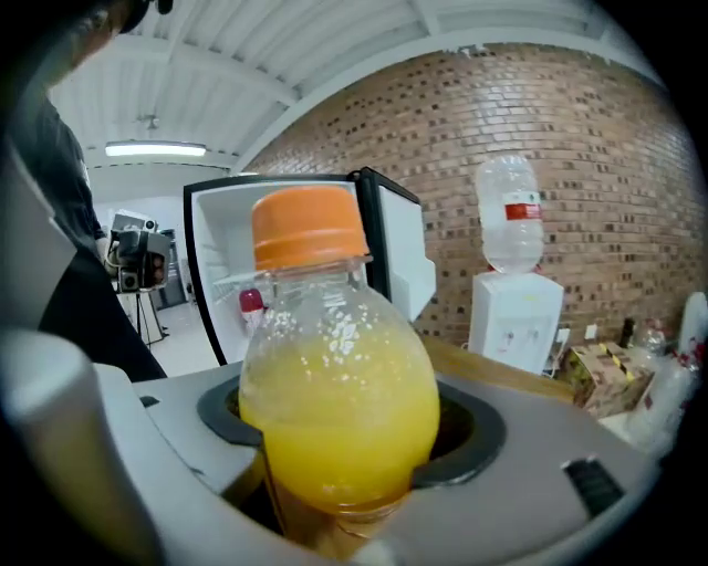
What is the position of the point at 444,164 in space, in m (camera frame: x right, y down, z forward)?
(0.557, -0.704, 0.832)

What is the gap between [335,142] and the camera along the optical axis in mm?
1167

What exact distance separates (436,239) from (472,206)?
11.87 inches

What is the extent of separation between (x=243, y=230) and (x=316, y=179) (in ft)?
1.002

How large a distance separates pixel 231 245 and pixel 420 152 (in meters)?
1.170

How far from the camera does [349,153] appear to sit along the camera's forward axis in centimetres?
113.4

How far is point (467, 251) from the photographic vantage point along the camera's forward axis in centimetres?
89.0

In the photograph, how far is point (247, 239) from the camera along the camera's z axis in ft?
1.600

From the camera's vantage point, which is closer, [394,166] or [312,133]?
[394,166]

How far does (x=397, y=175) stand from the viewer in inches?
39.43

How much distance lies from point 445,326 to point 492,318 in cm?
61.0

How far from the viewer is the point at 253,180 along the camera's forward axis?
1.007ft

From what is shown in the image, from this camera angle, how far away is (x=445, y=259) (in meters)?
0.972

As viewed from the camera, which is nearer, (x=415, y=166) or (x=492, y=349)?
(x=492, y=349)

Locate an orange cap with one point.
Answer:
(308,226)

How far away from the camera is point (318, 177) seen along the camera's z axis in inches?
14.47

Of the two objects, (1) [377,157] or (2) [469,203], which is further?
(1) [377,157]

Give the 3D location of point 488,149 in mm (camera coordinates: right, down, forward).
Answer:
(796, -761, 670)
